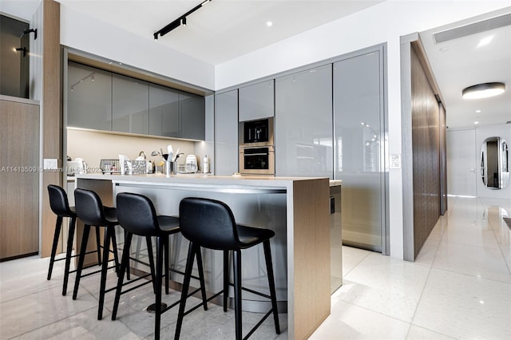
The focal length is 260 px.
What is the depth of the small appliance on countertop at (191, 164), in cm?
505.1
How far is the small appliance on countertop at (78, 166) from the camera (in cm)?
345.3
